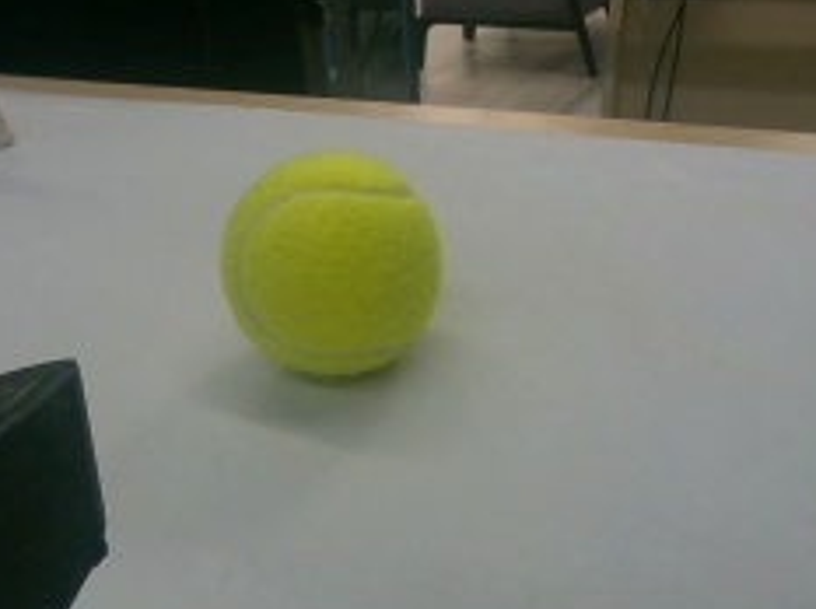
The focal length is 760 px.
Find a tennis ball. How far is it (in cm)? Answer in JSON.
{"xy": [330, 232], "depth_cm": 20.0}
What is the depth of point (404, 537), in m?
0.184
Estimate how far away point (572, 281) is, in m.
0.283
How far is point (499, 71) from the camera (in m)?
2.579
